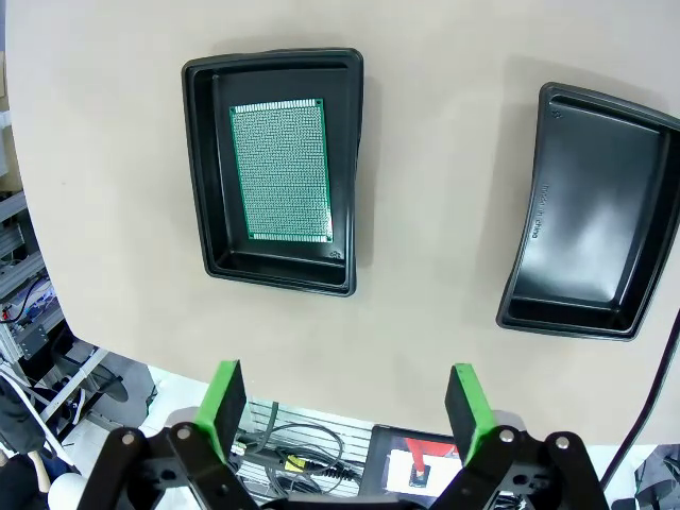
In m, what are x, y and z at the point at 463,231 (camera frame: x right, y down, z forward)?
(0.099, -0.027, 0.290)

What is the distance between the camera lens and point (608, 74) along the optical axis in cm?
20.1

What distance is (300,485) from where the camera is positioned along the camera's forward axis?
0.82 m

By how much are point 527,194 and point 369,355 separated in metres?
0.22

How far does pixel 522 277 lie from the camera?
29.3 centimetres

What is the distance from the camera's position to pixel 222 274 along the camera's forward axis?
0.33 metres

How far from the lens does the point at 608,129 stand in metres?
0.22

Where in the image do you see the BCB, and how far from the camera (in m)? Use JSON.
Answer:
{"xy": [282, 171], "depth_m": 0.302}

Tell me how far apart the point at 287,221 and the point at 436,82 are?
167mm

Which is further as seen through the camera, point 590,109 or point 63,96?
point 63,96

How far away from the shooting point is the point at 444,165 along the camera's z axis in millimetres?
269

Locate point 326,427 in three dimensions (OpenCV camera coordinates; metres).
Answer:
(-0.024, 0.308, 0.678)

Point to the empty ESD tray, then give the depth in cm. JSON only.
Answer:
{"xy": [595, 202], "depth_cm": 24.8}

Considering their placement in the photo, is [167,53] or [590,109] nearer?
[590,109]

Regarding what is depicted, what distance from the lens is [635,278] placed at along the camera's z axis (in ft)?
0.84

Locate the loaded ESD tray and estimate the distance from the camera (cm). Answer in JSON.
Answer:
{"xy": [202, 171], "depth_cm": 29.1}

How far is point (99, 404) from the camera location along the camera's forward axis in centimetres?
258.8

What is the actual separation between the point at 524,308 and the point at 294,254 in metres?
0.20

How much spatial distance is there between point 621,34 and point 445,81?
147 mm

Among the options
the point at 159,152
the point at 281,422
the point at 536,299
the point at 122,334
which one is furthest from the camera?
the point at 281,422
